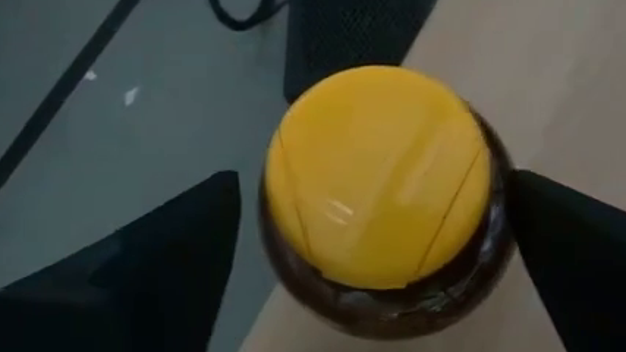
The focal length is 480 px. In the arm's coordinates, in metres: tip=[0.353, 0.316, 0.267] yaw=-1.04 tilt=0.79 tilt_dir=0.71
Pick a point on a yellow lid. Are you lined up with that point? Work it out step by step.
Yellow lid: pixel (378, 157)
Spot straight below the gripper: (376, 194)
Offset right in the image ≈ 0.004 m
Offset up in the image ≈ -0.001 m
Image right, in the arm's axes = (cos(yaw), sin(yaw)) = (cos(-1.04), sin(-1.04)) = (0.506, -0.862)
Image up, in the arm's axes = (-sin(yaw), cos(yaw)) = (0.862, 0.506)
Move = offset right · image right + offset up · image up = 0.004 · (0.506, -0.862) + (-0.001) · (0.862, 0.506) = (0.001, -0.004) m
Target = tip + move = (0.353, 0.316) + (0.001, -0.004) = (0.354, 0.312) m
Distance to move = √(0.001² + (-0.004)²) = 0.004 m
Lined up (within 0.02 m)? 0.004 < 0.02, so yes
